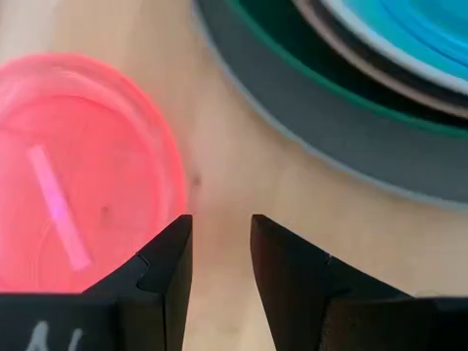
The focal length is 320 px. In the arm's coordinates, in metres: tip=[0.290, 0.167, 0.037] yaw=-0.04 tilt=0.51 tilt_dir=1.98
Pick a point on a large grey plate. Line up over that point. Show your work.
Large grey plate: at (440, 167)
Where the gripper would land: (237, 227)
Offset right in the image ≈ 0.077 m
Offset up in the image ≈ 0.023 m
Image right, in the arm's axes = (cos(yaw), sin(yaw)) = (cos(-0.04), sin(-0.04)) = (0.999, -0.040)
Image up, in the arm's axes = (-sin(yaw), cos(yaw)) = (0.040, 0.999)
Move = offset right · image right + offset up · image up = 0.077 · (0.999, -0.040) + 0.023 · (0.040, 0.999) = (0.078, 0.020) m
Target = tip + move = (0.290, 0.167) + (0.078, 0.020) = (0.368, 0.187) m
Length of the move = √(0.078² + 0.020²) = 0.081 m
Lined up before the move (within 0.02 m)? 0.081 ≥ 0.02, so no
